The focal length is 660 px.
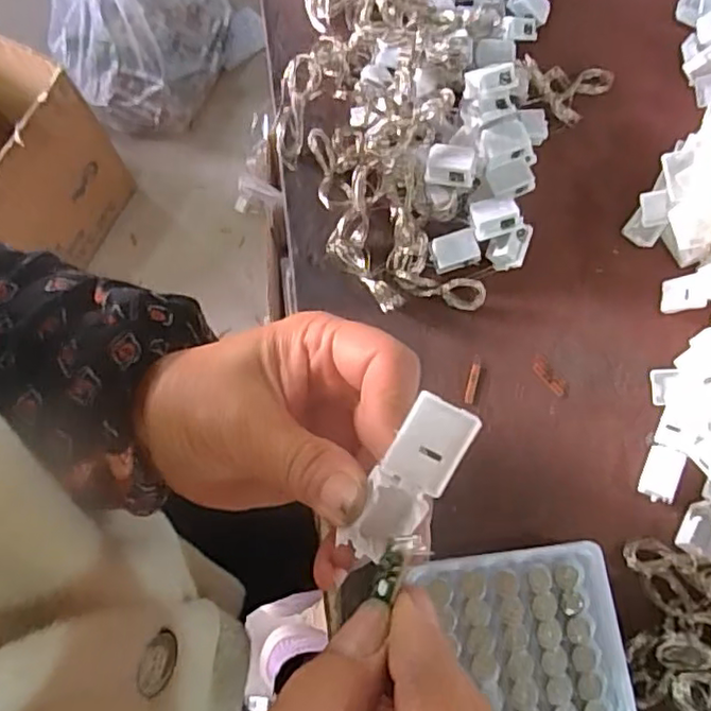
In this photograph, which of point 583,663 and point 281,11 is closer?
point 583,663

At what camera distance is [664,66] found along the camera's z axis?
0.418m

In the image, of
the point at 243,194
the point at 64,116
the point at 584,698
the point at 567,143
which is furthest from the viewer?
the point at 243,194

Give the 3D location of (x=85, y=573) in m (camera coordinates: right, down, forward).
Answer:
(-0.098, 0.079, 0.253)

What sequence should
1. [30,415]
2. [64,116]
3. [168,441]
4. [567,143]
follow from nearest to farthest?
[168,441] → [30,415] → [567,143] → [64,116]

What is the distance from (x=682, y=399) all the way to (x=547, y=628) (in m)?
0.141

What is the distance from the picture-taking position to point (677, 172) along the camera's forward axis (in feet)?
1.168

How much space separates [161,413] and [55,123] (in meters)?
0.879

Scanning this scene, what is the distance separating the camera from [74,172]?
3.351ft

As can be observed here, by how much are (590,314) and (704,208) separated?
0.276ft

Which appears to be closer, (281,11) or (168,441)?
(168,441)

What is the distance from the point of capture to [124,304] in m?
0.261

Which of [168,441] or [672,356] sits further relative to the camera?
[672,356]

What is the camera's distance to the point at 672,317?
1.215ft

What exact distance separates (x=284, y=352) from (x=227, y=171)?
1045mm

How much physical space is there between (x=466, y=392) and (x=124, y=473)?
0.182 meters

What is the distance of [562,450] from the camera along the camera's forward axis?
350 millimetres

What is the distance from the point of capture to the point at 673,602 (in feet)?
1.058

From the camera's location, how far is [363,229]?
1.222ft

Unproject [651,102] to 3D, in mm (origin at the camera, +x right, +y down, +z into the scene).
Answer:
(194, -166, 411)

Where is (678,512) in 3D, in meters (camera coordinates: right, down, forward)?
(0.170, 0.082, 0.340)

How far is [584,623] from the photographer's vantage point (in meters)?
0.304

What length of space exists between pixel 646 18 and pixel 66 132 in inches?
32.75
